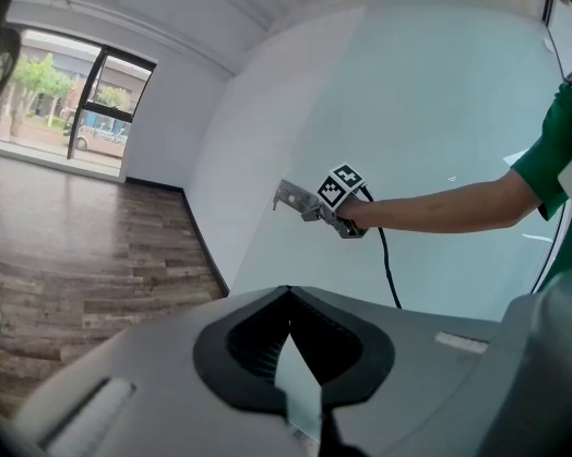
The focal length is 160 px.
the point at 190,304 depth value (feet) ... 3.5
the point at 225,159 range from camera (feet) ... 4.6
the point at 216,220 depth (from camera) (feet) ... 4.5
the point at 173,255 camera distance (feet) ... 4.4
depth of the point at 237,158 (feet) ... 4.0
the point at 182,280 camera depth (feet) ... 3.9
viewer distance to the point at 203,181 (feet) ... 5.7
